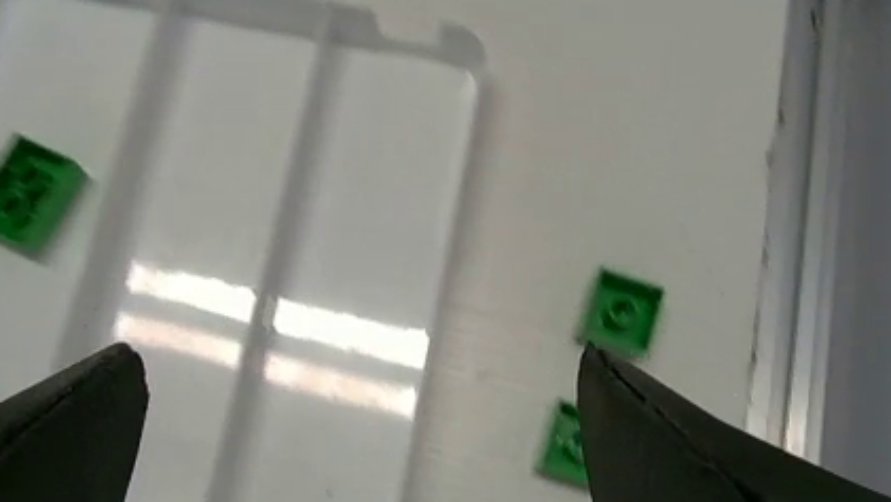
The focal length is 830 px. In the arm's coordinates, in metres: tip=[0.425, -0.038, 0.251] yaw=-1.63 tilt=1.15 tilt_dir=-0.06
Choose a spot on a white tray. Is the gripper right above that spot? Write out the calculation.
White tray: pixel (274, 153)
Going straight down, the gripper lands at: (379, 443)
Error right in the picture ≈ -0.054 m
Error up in the picture ≈ 0.141 m
Picture right, in the arm's axes = (cos(yaw), sin(yaw)) = (cos(-1.63), sin(-1.63)) = (-0.059, -0.998)
Picture up, in the arm's axes = (-sin(yaw), cos(yaw)) = (0.998, -0.059)
Move = error right × picture right + error up × picture up = -0.054 × (-0.059, -0.998) + 0.141 × (0.998, -0.059) = (0.144, 0.046) m
New position = tip + move = (0.425, -0.038) + (0.144, 0.046) = (0.569, 0.008) m
Length of the move = √(0.144² + 0.046²) = 0.151 m
Lined up (within 0.02 m)? 0.151 ≥ 0.02, so no
